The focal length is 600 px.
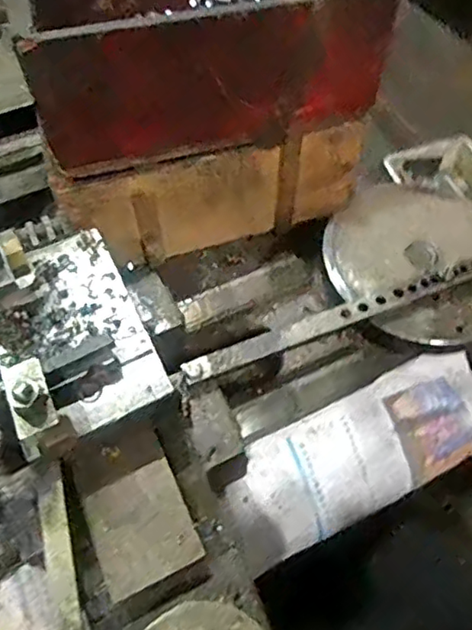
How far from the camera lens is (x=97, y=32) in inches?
19.11

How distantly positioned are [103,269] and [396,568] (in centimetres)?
40.2

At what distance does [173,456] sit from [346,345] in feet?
0.655

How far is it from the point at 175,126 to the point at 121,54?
98 mm

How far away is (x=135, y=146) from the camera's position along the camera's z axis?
1.931 feet

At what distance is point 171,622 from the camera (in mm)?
400

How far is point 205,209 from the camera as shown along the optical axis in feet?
2.277

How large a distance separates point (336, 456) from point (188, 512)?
0.205 metres

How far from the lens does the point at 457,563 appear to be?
605 millimetres

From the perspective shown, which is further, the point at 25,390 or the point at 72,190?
the point at 72,190

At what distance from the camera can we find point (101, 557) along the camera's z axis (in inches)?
16.82

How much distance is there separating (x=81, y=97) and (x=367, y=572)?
20.59 inches

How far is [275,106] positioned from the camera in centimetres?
60.0

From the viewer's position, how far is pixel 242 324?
59.7 centimetres

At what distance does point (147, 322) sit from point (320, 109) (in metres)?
0.298

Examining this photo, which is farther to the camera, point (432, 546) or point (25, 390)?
point (432, 546)

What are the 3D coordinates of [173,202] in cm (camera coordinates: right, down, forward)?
(-7.1, -12.8, 67.4)

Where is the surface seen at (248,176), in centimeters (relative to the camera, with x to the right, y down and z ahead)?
(1.5, -15.8, 67.1)

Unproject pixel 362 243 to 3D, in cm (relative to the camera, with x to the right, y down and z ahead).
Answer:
(12.7, -7.2, 59.6)

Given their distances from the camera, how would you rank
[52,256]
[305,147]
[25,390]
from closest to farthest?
[25,390]
[52,256]
[305,147]

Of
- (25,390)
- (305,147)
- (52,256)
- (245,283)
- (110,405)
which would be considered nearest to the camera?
(25,390)

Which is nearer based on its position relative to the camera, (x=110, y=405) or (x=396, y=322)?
(x=110, y=405)

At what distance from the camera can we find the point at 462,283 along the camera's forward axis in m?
0.548
